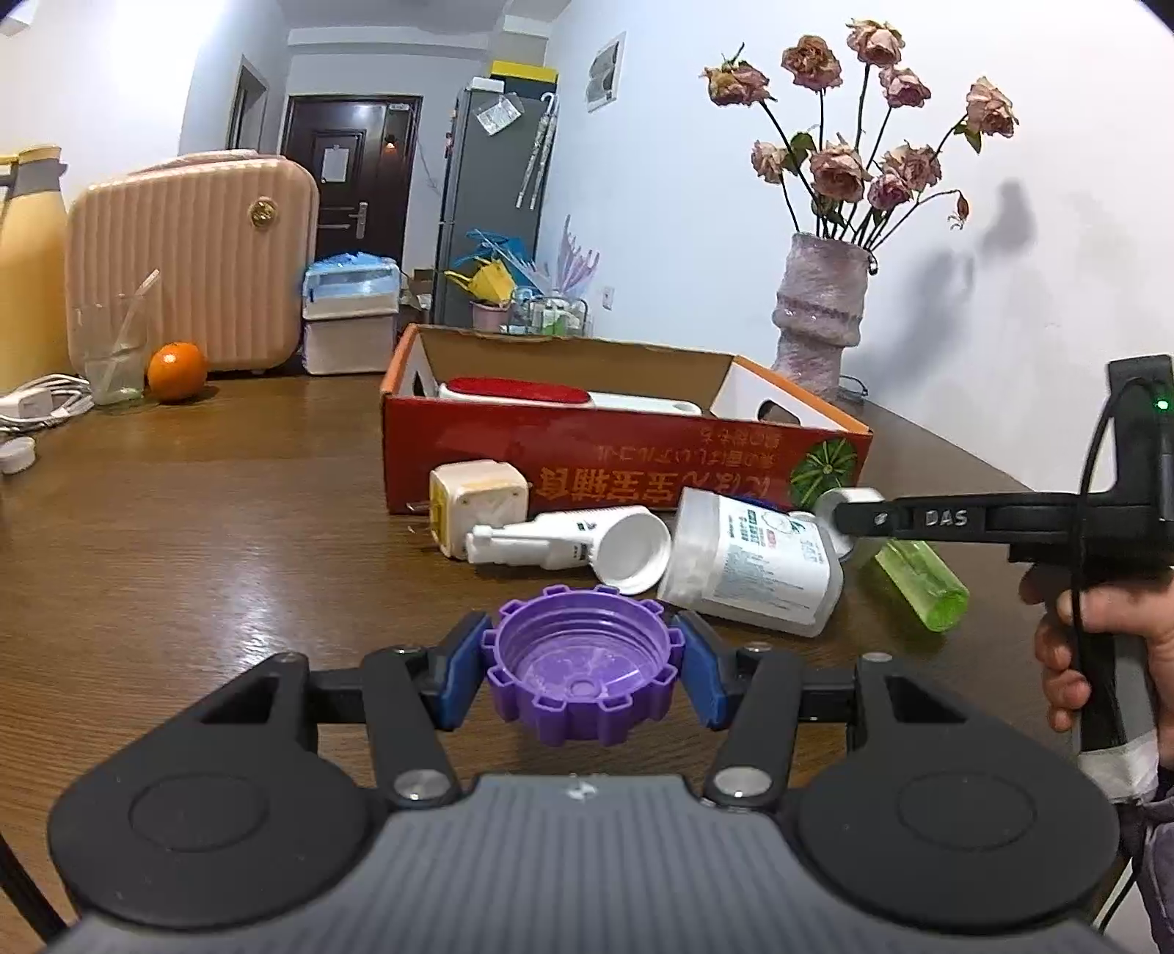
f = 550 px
the purple toothed cap at pixel (582,683) width across (centimeters): 4.4
farther one between the pink suitcase at pixel (190,257) and the cream plug adapter at pixel (476,507): pink suitcase
depth of the purple toothed cap at pixel (582,683) (centimeters): 13.0
depth at the white nozzle bottle at pixel (557,547) (centimeters): 26.0
